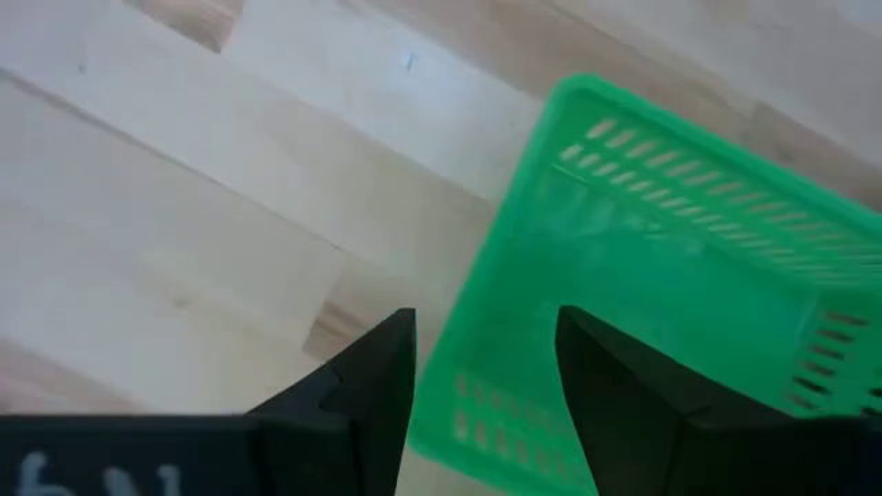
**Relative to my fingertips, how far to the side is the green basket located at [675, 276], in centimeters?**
Right by 8.6 cm

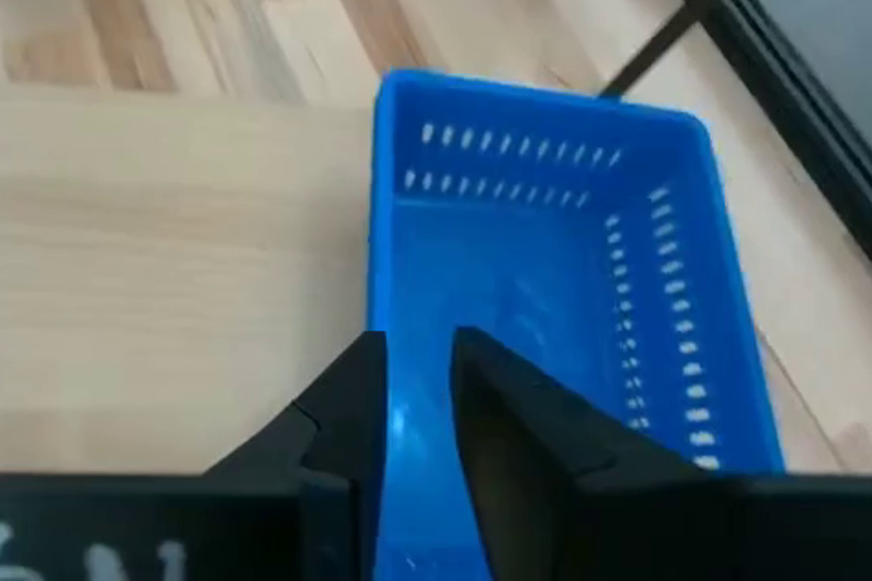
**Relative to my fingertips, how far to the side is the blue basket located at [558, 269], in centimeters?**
Right by 7.0 cm

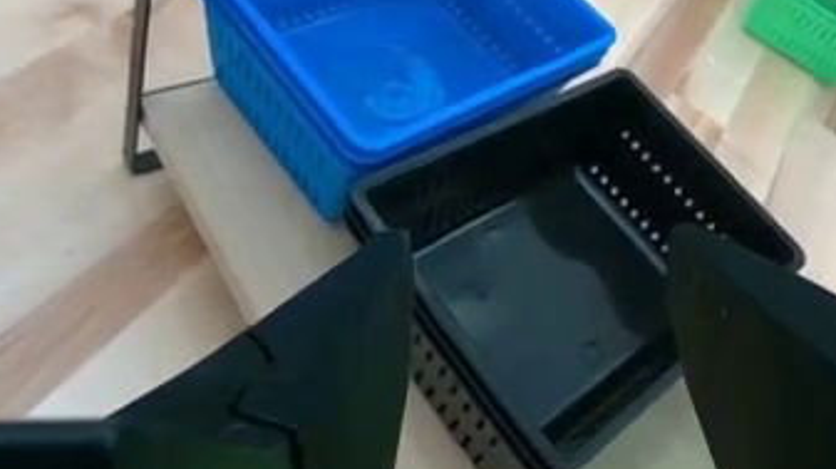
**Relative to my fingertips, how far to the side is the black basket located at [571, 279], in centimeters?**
Right by 3.7 cm

